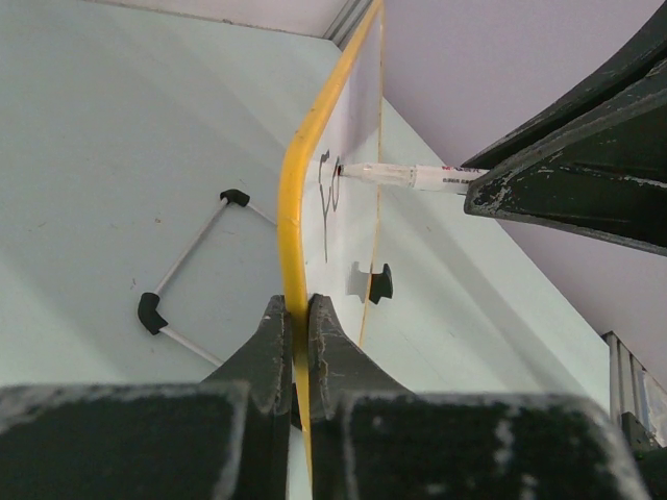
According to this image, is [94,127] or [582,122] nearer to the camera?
[582,122]

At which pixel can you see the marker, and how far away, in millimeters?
(406, 176), 177 millimeters

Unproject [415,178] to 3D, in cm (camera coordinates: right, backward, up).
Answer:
(3.2, -17.7, 2.8)

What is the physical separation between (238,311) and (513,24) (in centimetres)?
66.0

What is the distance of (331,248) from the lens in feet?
0.557

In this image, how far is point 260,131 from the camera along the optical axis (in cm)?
47.3

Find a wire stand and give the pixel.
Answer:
(148, 314)

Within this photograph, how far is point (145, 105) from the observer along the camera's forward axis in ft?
1.254

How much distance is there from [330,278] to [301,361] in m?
0.086

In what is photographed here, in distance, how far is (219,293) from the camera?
0.311 metres

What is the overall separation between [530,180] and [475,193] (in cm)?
2.0

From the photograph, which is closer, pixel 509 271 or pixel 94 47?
pixel 94 47

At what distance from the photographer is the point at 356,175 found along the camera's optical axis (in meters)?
0.183

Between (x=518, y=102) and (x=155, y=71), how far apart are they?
57.2 centimetres

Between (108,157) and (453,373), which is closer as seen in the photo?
(108,157)

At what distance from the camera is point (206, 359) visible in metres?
0.274

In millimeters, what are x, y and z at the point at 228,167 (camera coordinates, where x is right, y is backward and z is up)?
(-96, -404, 75)

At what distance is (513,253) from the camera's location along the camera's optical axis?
73.3 centimetres

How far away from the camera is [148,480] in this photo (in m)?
0.030
